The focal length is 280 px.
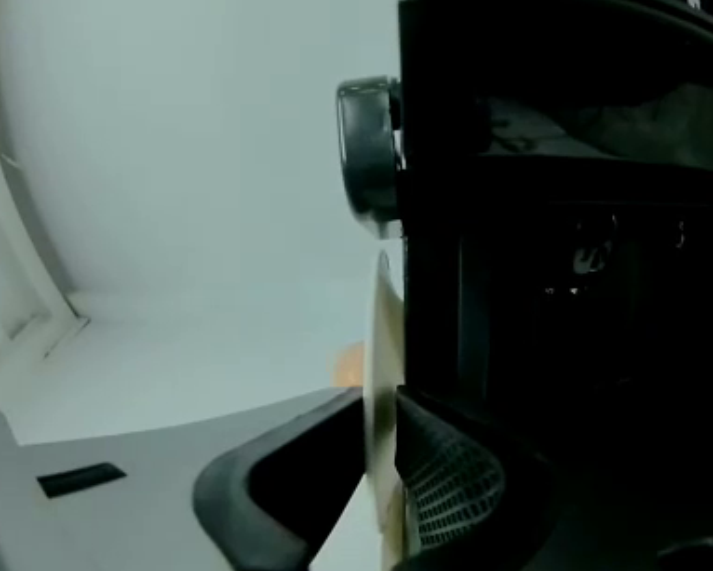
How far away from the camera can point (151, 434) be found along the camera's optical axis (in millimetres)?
738

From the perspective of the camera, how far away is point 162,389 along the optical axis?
0.882m

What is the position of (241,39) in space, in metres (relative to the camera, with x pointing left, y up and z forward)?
(0.310, 0.603, 0.540)

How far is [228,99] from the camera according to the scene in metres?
0.635

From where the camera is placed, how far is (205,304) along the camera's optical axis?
3.479 feet

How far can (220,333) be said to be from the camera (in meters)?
1.061

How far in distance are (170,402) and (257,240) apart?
1.998 feet

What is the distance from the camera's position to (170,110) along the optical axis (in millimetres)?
658

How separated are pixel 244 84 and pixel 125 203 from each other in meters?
0.629

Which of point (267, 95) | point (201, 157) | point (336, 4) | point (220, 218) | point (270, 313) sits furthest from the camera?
point (270, 313)

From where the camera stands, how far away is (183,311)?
3.614ft

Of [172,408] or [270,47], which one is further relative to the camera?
[172,408]

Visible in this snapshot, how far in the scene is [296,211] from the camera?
812 mm

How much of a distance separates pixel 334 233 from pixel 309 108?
359 millimetres

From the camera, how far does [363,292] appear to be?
0.952 meters

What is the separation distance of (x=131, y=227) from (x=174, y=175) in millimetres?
324

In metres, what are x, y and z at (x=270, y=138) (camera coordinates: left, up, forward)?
(0.238, 0.389, 0.693)

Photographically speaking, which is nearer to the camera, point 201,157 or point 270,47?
point 270,47

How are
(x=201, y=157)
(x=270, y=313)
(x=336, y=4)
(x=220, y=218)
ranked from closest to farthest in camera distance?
(x=336, y=4)
(x=201, y=157)
(x=220, y=218)
(x=270, y=313)

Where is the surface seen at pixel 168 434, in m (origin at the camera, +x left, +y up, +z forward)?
(0.556, -0.448, 0.736)

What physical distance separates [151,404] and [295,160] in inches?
35.98

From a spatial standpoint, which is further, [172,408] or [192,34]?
[172,408]

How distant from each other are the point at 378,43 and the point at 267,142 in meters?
0.386
